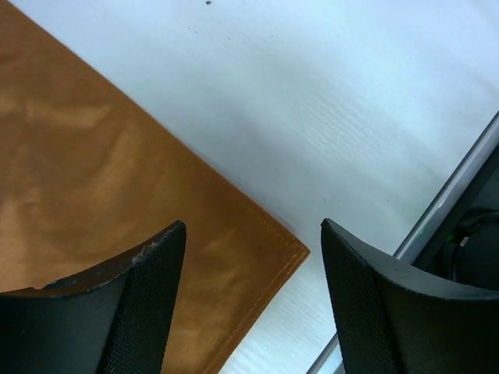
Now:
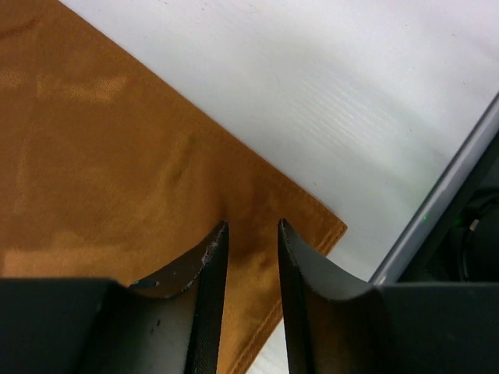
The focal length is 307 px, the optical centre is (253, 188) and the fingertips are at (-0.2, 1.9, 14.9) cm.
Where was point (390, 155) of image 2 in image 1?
[392, 176]
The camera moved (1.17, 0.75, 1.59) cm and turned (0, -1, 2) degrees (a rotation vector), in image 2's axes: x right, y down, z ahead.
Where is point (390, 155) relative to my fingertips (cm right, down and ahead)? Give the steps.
Match in image 1: (392, 176)
Lens distortion: small
Without the rotation = (392, 176) rotated by (0, 1, -2) degrees = (398, 171)
Shift in y = 171 − 155 = 16 px
Pixels from centre = 171 − 188 = -17 px
Depth = (focal length × move down − pixels from centre × move ahead) / shift = (307 × 0.75 − (-17) × 1.59) / 16 = (230.25 − (-27.03)) / 16 = 257.28 / 16 = 16.1 cm
Right of the camera = (x − centre x) × depth / focal length = (390 − 253) × 16.1 / 307 = 7.2 cm
Down from the camera = (y − centre y) × depth / focal length = (155 − 188) × 16.1 / 307 = -1.7 cm
Offset = (right, down, depth) − fingertips = (7.2, -1.7, 16.1) − (-0.2, 1.9, 14.9) = (7.4, -3.6, 1.2) cm
Would the fingertips close on that exact spot? no
